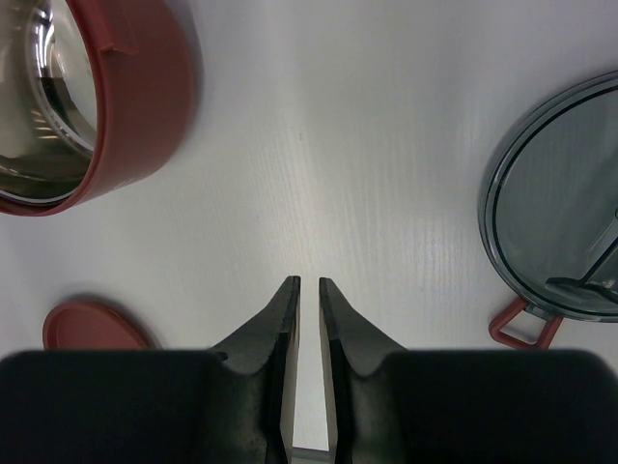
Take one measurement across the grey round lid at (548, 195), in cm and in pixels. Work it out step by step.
Real size ≈ 12.4 cm
Opposite edges: (548, 101), (548, 310)
Size in the image = 310 − 101 = 209 px
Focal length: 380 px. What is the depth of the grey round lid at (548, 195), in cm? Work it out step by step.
Depth = focal length × real size ÷ size in the image = 380 × 12.4 ÷ 209 = 22.5 cm
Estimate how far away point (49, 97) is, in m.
0.279
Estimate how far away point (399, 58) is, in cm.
21.5
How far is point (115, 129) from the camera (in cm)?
18.1
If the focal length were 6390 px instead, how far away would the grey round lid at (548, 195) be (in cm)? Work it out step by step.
Depth = focal length × real size ÷ size in the image = 6390 × 12.4 ÷ 209 = 379.1 cm
